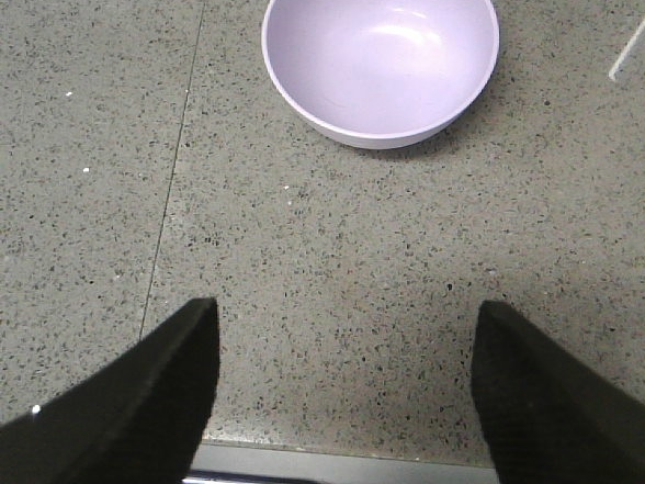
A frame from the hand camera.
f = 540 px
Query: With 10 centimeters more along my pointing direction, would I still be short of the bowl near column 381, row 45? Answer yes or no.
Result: yes
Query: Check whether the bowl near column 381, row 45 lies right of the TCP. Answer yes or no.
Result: yes
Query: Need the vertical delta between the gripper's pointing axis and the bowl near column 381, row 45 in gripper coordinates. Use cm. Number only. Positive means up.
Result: 3.9
